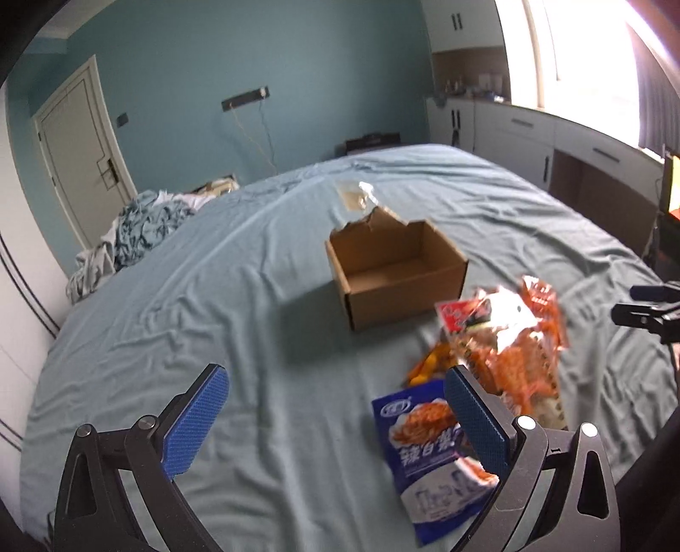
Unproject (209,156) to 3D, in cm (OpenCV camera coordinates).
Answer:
(-93.5, -98.0, 157.4)

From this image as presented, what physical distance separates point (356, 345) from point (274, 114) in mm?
1842

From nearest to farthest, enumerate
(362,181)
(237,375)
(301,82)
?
1. (237,375)
2. (362,181)
3. (301,82)

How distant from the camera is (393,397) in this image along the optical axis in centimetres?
26.3

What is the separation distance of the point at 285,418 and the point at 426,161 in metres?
0.960

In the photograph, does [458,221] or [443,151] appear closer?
[458,221]

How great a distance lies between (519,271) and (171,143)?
211.9cm

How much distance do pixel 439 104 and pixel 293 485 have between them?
7.191ft

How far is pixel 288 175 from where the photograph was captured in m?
1.004

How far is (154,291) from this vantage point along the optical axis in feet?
1.782

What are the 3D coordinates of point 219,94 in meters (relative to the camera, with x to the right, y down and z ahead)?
(-0.818, -1.366, 1.317)

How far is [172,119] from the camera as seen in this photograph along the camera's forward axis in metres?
1.309

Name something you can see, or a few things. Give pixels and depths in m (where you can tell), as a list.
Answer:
- blue packet (429, 442): 0.212 m
- small clear bag (355, 198)

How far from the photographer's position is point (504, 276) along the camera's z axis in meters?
0.394

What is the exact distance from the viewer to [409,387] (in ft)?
0.951

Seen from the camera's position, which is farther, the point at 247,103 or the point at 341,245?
the point at 247,103

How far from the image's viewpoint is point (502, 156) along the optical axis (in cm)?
118.3

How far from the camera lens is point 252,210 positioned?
0.776m
